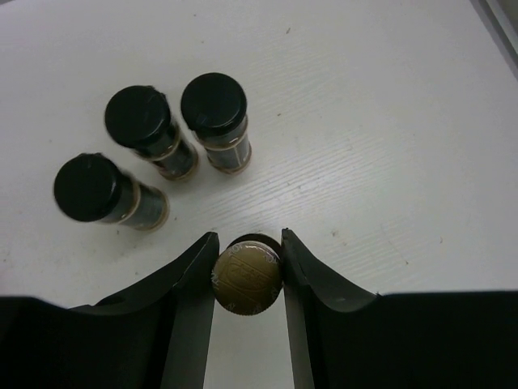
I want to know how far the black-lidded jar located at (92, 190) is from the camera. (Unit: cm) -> 18.3 cm
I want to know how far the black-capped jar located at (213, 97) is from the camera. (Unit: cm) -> 19.4 cm
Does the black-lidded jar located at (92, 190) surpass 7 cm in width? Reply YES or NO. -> NO
